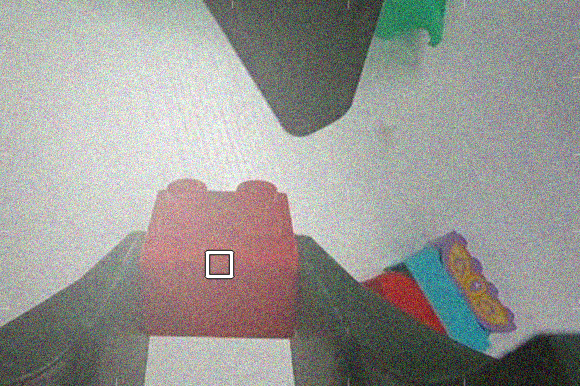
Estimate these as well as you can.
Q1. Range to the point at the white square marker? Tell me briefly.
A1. About 119 millimetres from the camera.

